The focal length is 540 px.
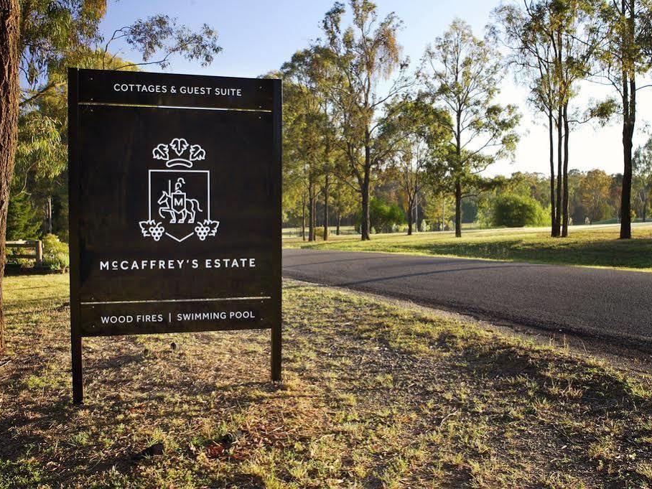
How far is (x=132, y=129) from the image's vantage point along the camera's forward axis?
4.32 m

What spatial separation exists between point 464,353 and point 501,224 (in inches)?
2255

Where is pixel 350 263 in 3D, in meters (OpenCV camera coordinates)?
(0.77, 0.58, 16.59)

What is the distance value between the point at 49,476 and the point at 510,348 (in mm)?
4212

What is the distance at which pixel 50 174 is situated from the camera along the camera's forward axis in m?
18.4

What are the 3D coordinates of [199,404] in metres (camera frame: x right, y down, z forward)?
(-0.99, 1.24, 4.18)

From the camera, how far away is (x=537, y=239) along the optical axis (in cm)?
2510

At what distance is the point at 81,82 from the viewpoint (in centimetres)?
428

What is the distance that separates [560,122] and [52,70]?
22.2m

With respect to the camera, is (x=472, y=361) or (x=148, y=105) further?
(x=472, y=361)

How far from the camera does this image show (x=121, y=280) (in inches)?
171

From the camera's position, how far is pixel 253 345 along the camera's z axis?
19.9ft

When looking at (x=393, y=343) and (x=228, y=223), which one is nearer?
(x=228, y=223)

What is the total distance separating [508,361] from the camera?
16.8 ft

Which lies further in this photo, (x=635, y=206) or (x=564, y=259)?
(x=635, y=206)

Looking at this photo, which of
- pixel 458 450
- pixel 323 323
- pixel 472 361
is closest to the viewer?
pixel 458 450

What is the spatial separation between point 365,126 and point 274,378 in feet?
105

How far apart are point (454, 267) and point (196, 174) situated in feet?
34.8

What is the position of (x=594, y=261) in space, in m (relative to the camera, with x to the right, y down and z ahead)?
(9.19, 0.56, 18.29)

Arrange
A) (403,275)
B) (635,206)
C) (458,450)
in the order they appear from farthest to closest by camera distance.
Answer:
1. (635,206)
2. (403,275)
3. (458,450)

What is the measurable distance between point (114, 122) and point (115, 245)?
0.98m

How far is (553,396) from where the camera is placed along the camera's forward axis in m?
4.22

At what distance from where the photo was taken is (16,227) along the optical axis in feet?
88.5
